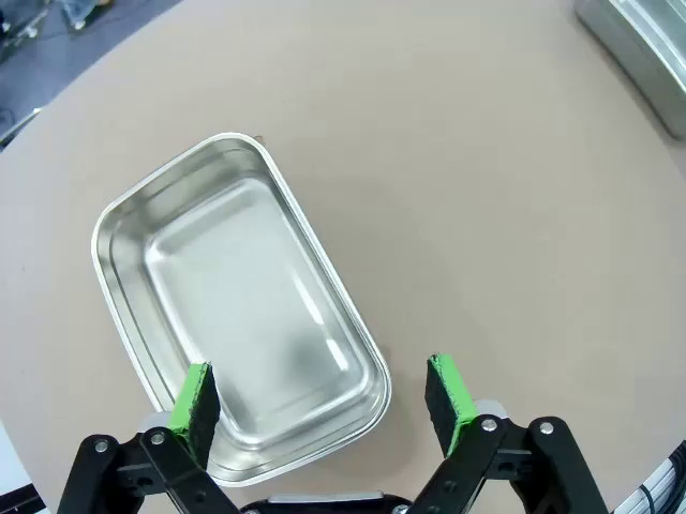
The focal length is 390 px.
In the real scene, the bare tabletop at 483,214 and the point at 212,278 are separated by 0.193 m, point to point.
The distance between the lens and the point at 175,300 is 0.262 m.
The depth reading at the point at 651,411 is 0.225 m.
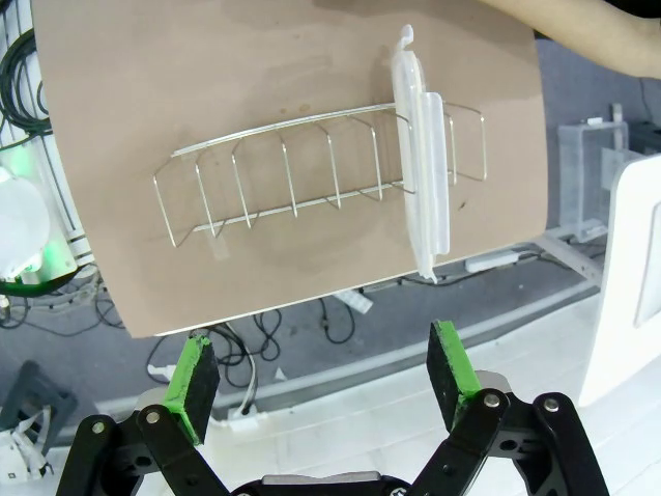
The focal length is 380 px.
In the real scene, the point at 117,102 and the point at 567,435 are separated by 0.462 m, point to point.
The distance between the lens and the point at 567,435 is 0.075 m.
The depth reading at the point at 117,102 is 0.354 m.
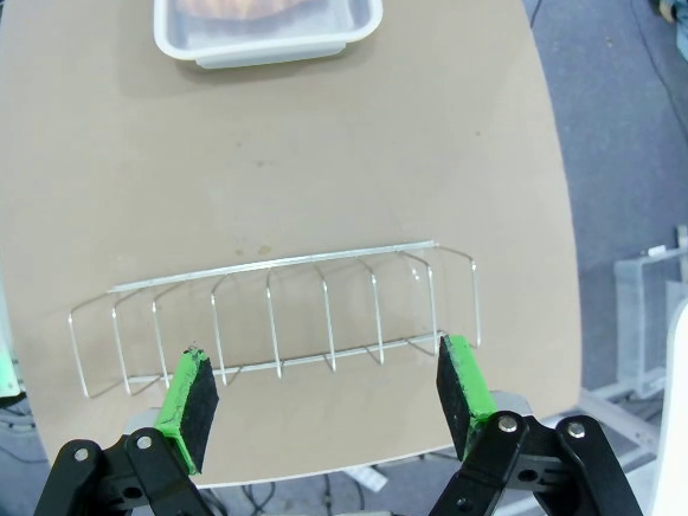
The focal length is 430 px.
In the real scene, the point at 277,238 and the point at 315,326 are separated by 0.087 m, point to point.
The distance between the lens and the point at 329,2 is 0.387 m.
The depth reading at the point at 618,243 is 1.474 m.
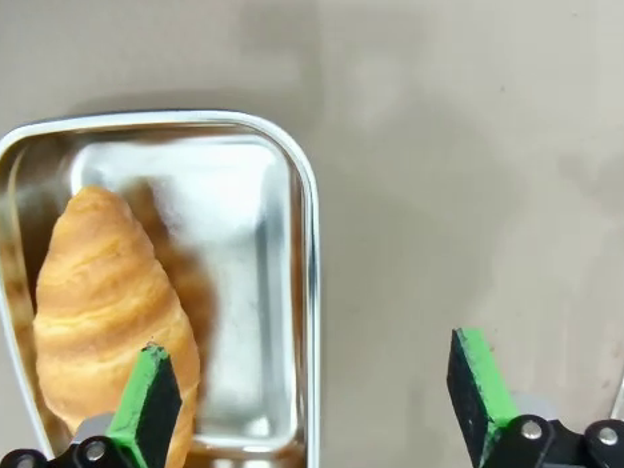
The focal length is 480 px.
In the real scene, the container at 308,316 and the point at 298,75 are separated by 0.104 m, point to point.
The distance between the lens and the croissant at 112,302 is 0.173 m.
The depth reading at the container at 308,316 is 0.213 m.
